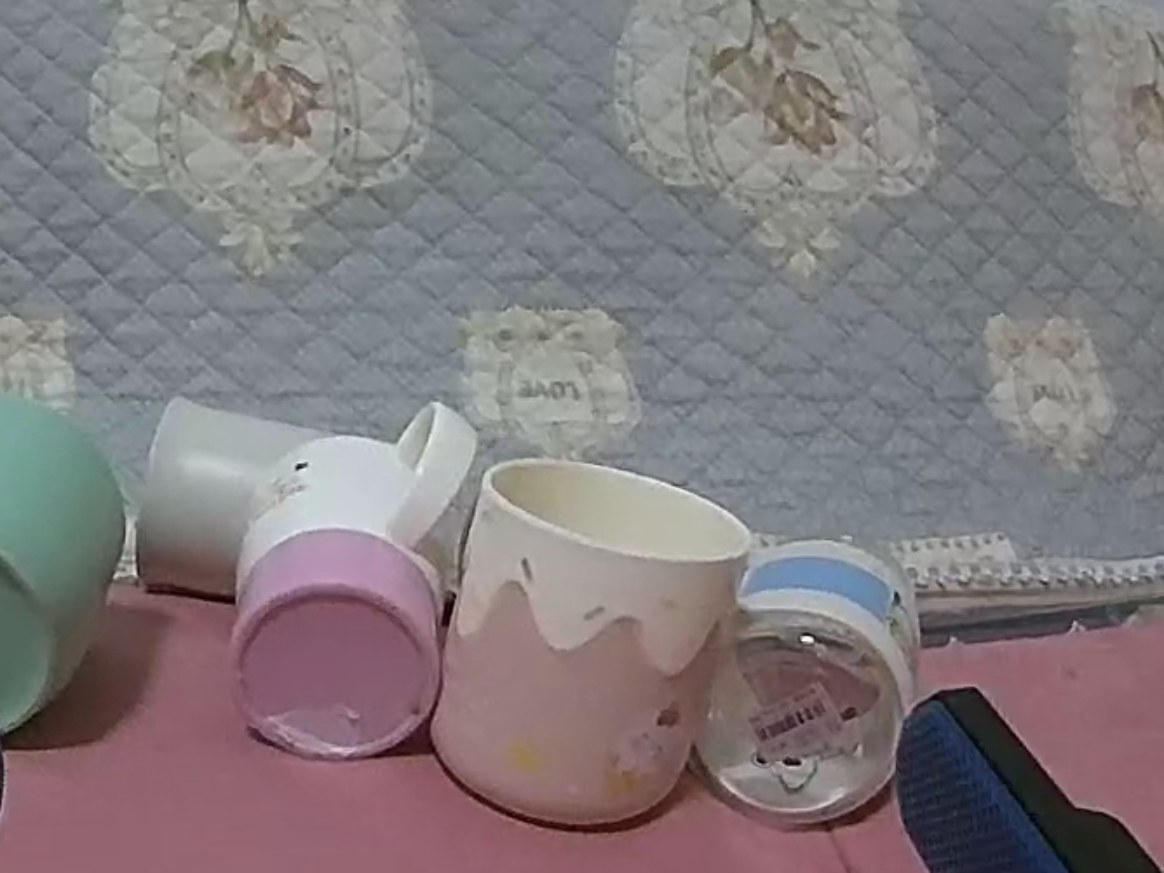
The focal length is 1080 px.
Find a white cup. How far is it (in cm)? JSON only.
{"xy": [208, 471], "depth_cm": 40.8}
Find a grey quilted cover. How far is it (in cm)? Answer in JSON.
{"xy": [1021, 283], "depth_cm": 56.0}
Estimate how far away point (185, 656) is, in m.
0.372
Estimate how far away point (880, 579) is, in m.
0.366
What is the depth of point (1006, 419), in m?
0.543
